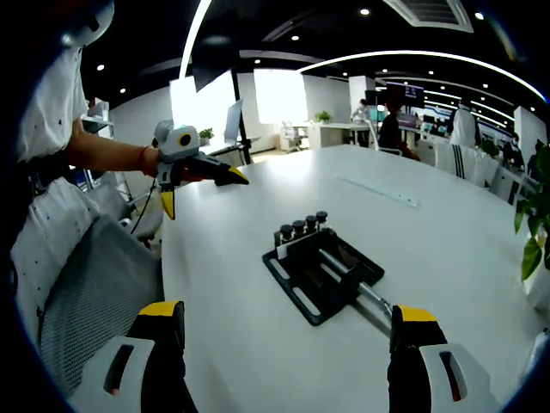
What depth does the camera see point x=353, y=81 at? Answer in a sentence.
Answer: From where the picture was taken, point x=353, y=81 is about 454.3 centimetres away.
Let me know the depth of point x=322, y=311. Answer in a sentence.
Answer: From the lens, point x=322, y=311 is about 20.3 centimetres away.
I'd like the distance from the camera to point x=407, y=278. Answer in a sentence.
Answer: The z-distance from the camera to point x=407, y=278 is 22.5 centimetres.
what is distance of point x=167, y=146 to the camera
Answer in a sentence.
Answer: The distance between the camera and point x=167, y=146 comes out to 24.2 centimetres.
In three-dimensional space, how far apart are point x=322, y=311 and point x=212, y=132? Answer in a sentence.
Answer: As the crow flies, point x=322, y=311 to point x=212, y=132 is 345.5 centimetres.
distance camera point x=338, y=219
Answer in a sentence.
Answer: Looking through the camera, point x=338, y=219 is about 38.3 centimetres away.
